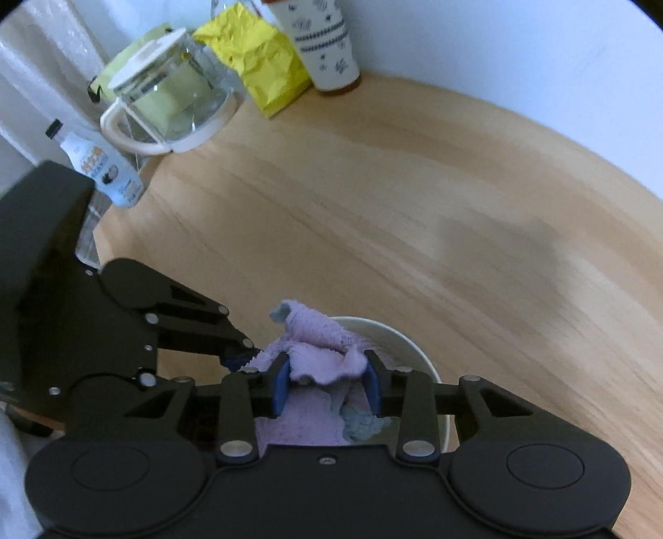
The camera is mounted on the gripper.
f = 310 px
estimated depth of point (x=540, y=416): 2.4 inches
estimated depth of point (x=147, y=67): 11.4 inches
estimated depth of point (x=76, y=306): 4.5 inches
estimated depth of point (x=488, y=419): 2.5 inches
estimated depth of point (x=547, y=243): 7.8 inches
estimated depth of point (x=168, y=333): 6.1 inches
